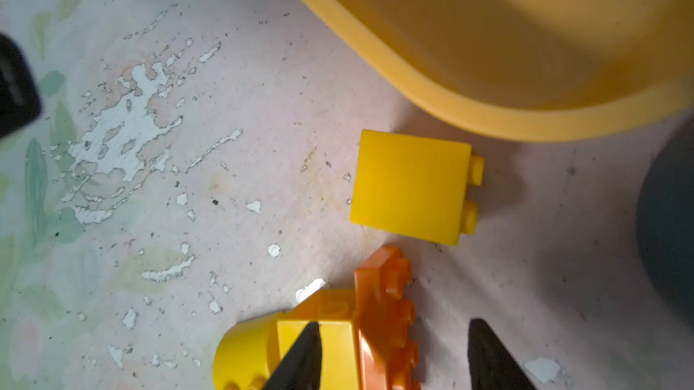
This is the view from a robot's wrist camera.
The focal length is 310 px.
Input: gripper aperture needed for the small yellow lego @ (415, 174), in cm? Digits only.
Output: 3.8
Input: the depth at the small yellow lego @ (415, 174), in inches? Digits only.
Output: 4.1
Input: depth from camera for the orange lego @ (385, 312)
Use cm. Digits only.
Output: 10.9
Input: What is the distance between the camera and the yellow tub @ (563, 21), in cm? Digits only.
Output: 11.9
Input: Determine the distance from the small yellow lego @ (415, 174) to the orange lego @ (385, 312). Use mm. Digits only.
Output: 47
